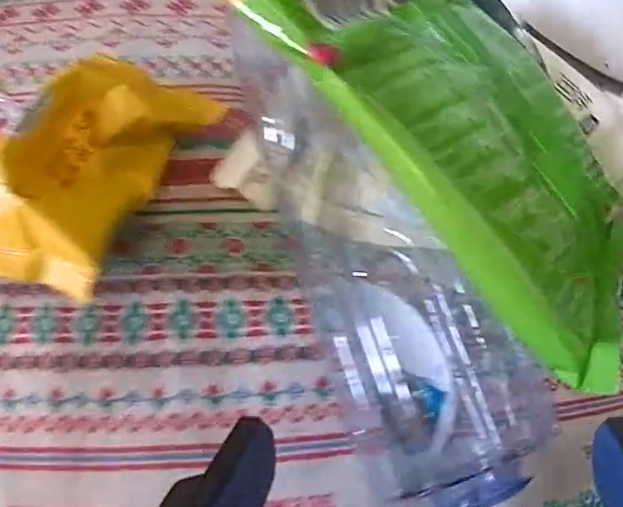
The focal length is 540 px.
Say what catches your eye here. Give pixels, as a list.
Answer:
- clear bottle (420, 387)

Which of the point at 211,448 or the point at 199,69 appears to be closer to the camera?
the point at 211,448

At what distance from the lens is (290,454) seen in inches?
6.59

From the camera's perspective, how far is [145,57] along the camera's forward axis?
9.97 inches

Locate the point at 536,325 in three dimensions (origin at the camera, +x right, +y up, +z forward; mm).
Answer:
(56, -18, 126)

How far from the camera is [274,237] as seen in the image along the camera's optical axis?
210 mm

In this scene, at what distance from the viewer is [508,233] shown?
0.448ft

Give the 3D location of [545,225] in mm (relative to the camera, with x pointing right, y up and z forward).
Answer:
(67, 9, 145)

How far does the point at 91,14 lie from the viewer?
0.27 meters

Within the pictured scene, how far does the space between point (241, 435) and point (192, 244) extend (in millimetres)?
111

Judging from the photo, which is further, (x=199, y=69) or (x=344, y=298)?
(x=199, y=69)

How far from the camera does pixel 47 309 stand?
0.18 meters

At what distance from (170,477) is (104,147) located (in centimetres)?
12.0

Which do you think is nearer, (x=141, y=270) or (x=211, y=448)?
(x=211, y=448)

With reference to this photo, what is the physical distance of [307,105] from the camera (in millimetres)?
160

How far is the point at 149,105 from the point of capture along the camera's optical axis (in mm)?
197

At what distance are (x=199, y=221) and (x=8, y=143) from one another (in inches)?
3.24

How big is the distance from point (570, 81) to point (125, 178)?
20.0cm
